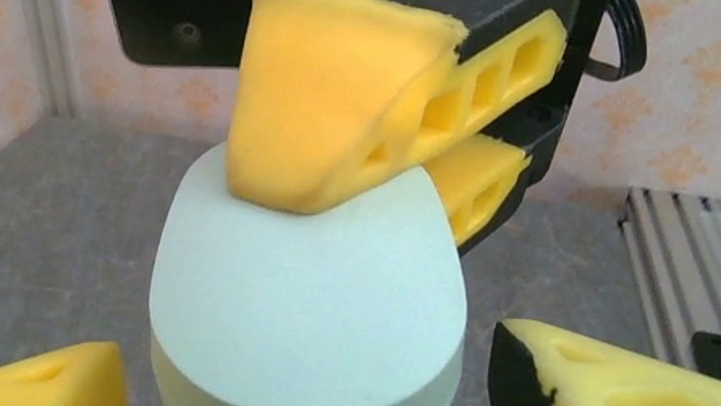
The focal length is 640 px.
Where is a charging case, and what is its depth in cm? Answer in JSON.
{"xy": [309, 334], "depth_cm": 7.1}
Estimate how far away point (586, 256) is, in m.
0.618
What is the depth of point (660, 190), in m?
0.710
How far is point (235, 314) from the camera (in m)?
0.073
